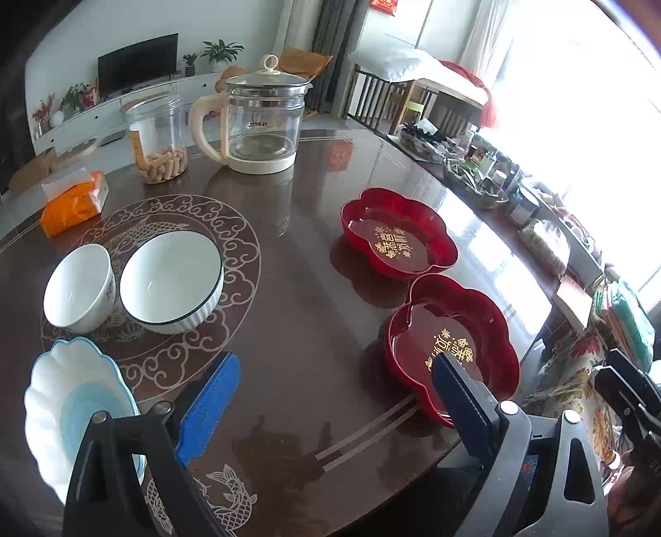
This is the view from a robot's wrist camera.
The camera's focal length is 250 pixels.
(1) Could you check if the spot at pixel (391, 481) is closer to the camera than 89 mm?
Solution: No.
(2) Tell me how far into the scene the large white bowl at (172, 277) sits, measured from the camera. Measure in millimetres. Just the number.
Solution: 233
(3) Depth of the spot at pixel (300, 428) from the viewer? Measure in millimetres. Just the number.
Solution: 205
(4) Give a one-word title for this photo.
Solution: Tableware
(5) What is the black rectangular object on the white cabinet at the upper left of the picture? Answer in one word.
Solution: Television
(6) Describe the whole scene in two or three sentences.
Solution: A glossy dark brown table with decorative patterns holds white bowls, two red flower-shaped dishes, a glass pitcher and a jar, with gripper jaws reaching in from the bottom. Behind it is a bright room with a television on a white cabinet, some plants and a bed-like piece of furniture with wooden rails. Assorted items are piled along the bright window on the right.
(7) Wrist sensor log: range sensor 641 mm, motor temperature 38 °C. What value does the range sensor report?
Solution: The range sensor reports 641 mm.
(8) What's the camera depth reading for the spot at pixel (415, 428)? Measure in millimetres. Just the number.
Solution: 223
